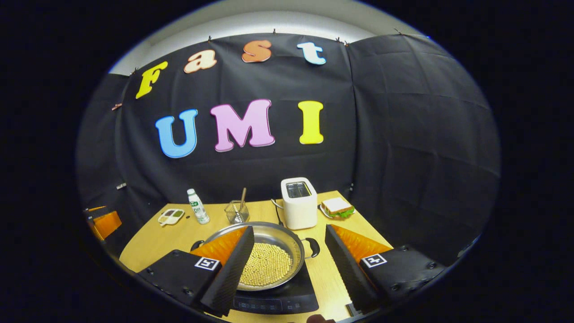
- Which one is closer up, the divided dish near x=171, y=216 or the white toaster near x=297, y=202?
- The white toaster.
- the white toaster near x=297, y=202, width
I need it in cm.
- 12.4 cm.
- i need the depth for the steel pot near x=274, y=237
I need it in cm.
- 40.8 cm.
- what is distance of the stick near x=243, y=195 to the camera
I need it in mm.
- 641 mm.
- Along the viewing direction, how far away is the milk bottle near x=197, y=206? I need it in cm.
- 55.4 cm.
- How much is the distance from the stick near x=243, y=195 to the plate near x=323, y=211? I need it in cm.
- 37.6 cm.
